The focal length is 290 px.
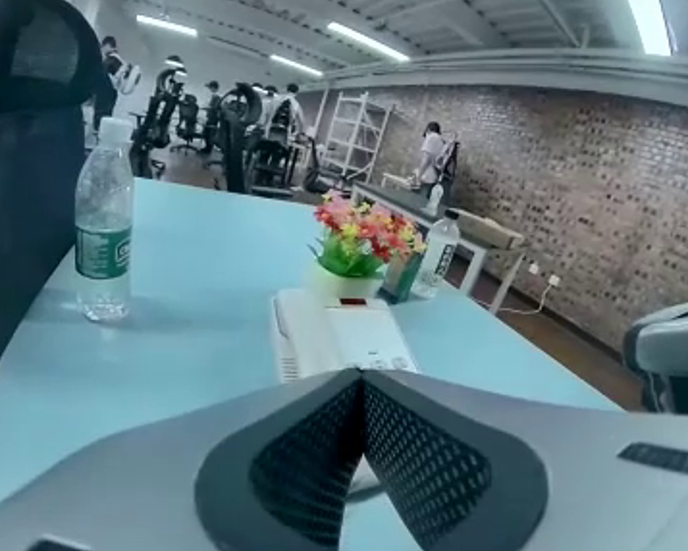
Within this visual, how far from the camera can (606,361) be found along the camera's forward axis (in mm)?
2128

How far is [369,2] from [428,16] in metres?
0.894

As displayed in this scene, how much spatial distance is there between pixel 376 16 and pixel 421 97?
1.458 m

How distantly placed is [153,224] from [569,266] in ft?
11.069

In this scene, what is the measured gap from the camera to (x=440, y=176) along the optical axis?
11.235 ft

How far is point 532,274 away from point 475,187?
4.338 ft

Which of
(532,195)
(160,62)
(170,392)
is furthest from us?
(160,62)

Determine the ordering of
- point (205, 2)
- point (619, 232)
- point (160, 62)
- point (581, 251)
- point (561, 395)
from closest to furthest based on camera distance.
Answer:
point (561, 395)
point (619, 232)
point (581, 251)
point (205, 2)
point (160, 62)

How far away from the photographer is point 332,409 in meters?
0.092

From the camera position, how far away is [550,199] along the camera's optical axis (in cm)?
265.6

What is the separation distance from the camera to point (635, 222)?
77.91 inches

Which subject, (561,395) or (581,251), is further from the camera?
(581,251)

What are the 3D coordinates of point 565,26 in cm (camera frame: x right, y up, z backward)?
(198.2, 214.7, -157.5)

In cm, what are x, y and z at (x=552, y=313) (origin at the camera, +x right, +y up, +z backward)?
(219.4, -47.7, -271.9)

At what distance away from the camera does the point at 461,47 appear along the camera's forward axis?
3129mm

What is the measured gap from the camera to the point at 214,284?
0.446 meters

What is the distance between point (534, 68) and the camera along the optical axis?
7.601 ft

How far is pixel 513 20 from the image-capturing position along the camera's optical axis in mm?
2153

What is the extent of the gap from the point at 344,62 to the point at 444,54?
214.9 centimetres

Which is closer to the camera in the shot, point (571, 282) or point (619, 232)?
point (619, 232)

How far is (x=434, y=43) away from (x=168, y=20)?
14.632 feet

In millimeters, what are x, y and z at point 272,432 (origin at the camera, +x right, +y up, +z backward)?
(-18, -40, -71)
